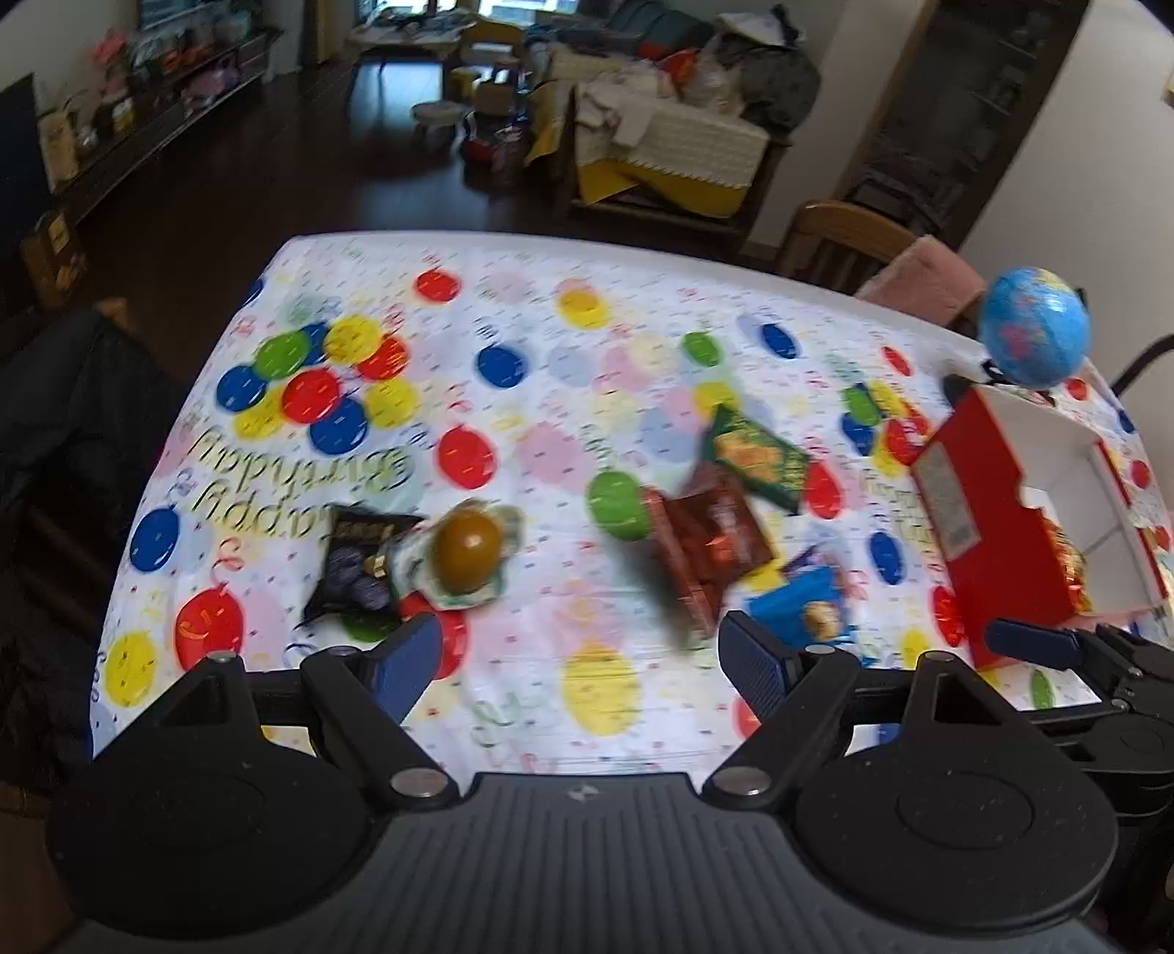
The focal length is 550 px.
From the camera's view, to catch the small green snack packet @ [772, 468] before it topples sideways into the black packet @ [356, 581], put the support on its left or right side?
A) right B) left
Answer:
B) left
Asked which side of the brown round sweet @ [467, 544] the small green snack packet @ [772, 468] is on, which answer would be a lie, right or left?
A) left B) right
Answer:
A) left
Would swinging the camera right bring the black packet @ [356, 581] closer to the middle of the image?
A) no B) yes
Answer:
A) no
